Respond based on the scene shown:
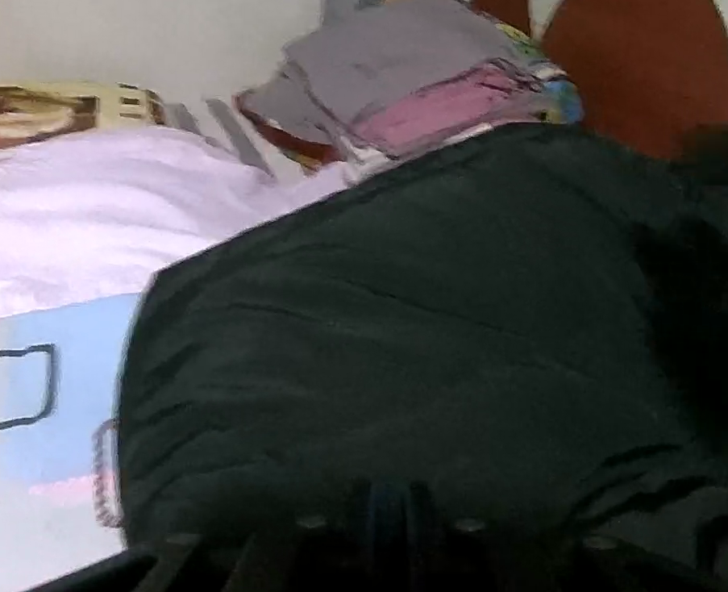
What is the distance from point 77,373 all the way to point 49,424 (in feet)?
0.136

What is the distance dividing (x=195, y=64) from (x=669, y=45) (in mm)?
1154

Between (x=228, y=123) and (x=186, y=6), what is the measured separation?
383mm

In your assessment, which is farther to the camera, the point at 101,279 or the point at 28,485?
the point at 101,279

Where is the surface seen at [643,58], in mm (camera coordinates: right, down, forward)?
(579, -521, 1115)

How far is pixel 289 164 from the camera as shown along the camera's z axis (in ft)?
3.895

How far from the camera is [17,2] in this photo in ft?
3.937

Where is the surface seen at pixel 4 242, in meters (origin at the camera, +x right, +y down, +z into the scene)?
(-0.325, -0.057, 0.475)

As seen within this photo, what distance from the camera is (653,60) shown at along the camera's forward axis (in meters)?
1.094

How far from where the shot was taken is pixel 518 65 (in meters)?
1.173

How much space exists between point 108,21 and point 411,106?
2.771 feet

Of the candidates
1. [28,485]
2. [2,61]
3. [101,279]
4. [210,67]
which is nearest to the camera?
[28,485]

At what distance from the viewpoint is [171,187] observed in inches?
22.91

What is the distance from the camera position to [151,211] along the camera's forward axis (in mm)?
534

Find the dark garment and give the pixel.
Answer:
(444, 327)

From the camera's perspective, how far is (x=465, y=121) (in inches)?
44.61

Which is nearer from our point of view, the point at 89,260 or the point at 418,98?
the point at 89,260

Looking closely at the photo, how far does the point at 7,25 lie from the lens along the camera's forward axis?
47.81 inches

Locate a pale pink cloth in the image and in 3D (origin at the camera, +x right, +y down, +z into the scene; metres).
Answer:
[8,231], at (-0.327, -0.067, 0.485)
